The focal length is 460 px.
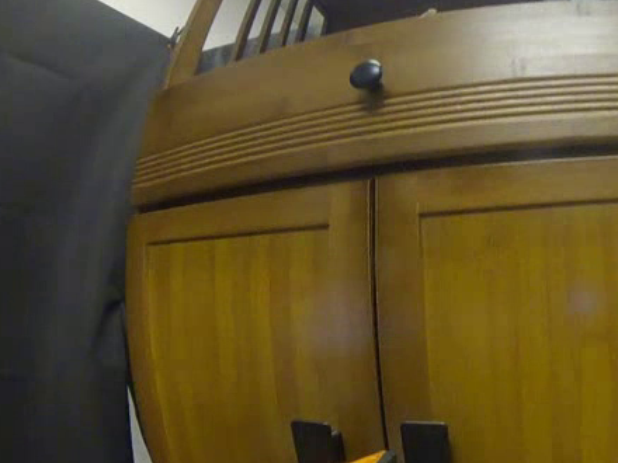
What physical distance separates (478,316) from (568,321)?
5.7cm

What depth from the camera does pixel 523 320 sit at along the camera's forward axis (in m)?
0.245

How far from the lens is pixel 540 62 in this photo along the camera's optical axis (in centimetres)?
27.1

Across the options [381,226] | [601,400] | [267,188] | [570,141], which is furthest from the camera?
[267,188]

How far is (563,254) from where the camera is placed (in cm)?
23.9

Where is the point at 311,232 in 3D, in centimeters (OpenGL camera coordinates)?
(0.1, -0.1, -33.1)

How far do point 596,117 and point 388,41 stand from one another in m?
0.182

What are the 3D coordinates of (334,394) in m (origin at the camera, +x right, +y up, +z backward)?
(0.011, -0.128, -0.302)

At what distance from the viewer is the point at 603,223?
229 mm

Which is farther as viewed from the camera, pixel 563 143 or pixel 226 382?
pixel 226 382

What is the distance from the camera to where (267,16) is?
0.667 m

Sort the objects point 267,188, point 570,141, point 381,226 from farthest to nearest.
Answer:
point 267,188, point 381,226, point 570,141

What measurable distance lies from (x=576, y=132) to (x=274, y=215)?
8.95 inches

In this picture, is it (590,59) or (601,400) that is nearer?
(601,400)

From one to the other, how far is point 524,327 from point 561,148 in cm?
13.5

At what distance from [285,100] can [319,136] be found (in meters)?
0.060

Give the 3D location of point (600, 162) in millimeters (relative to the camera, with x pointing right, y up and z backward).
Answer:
(177, 54, -236)

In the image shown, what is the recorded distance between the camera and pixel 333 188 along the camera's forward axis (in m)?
0.328

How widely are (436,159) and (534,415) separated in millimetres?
206

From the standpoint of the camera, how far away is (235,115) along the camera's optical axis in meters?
0.397

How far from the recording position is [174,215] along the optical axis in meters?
0.408

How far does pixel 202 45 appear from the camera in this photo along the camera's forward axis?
0.523 m
